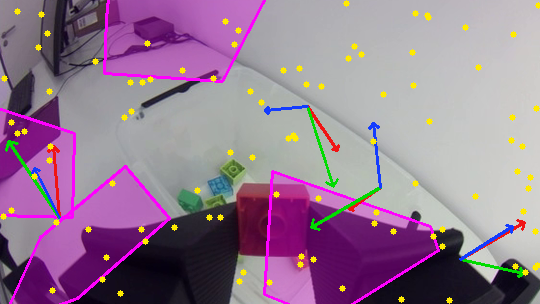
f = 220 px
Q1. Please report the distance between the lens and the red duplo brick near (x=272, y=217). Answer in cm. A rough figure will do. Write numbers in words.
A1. nine centimetres

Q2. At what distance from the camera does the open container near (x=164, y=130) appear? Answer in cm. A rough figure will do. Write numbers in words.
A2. twenty-four centimetres

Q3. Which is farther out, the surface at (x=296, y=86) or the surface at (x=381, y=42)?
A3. the surface at (x=296, y=86)

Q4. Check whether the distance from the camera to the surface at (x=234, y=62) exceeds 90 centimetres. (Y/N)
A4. N

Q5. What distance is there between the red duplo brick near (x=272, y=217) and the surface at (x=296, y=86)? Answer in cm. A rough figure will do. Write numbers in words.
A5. fifty-one centimetres

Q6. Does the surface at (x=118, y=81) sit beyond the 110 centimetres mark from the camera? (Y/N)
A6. N

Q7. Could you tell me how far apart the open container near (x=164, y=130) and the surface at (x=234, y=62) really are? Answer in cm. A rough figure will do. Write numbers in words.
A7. forty-seven centimetres

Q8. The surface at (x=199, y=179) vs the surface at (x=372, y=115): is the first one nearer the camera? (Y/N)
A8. Y

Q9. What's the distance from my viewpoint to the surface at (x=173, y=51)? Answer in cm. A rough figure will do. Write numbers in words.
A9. sixty-six centimetres

